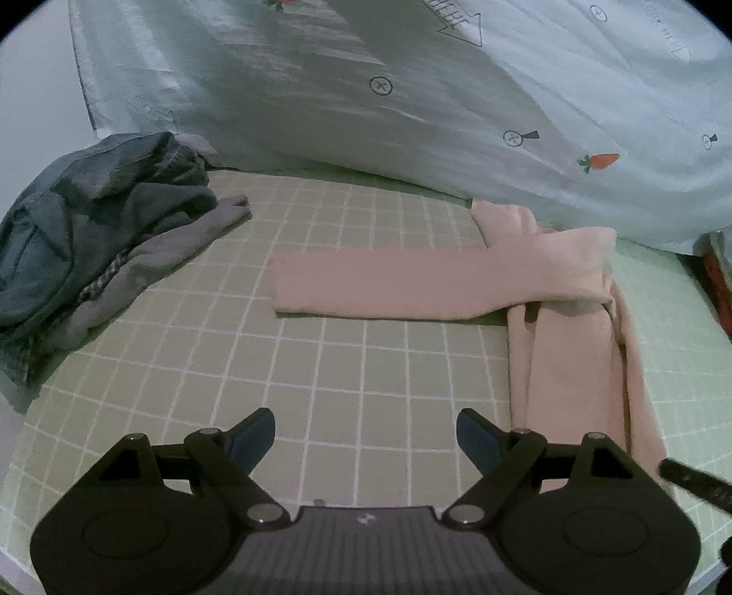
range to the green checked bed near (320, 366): 28 centimetres
